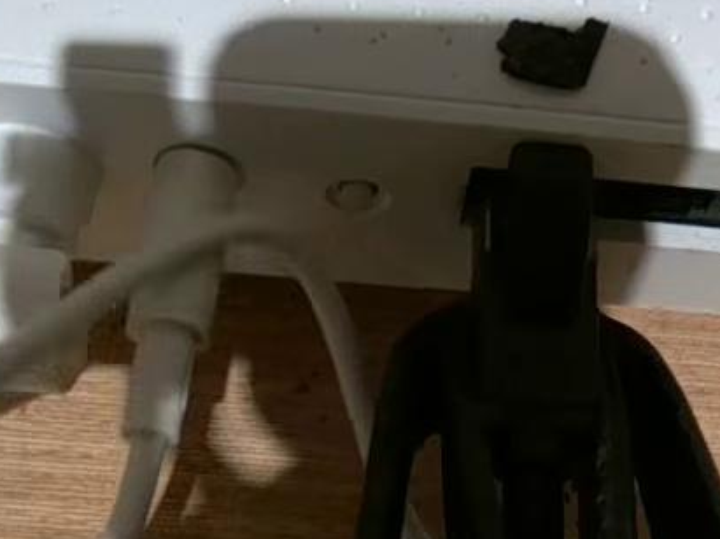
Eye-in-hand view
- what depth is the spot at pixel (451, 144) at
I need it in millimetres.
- Depth: 108mm.
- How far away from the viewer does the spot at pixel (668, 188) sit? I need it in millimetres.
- Estimated at 112mm.
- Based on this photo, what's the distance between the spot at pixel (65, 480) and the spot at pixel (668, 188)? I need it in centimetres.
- That's roughly 7.7cm.
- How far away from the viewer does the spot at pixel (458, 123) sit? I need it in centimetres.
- About 10.6cm from the camera.
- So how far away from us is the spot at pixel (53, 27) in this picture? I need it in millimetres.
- The depth is 112mm.
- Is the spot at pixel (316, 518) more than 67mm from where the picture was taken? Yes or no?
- yes
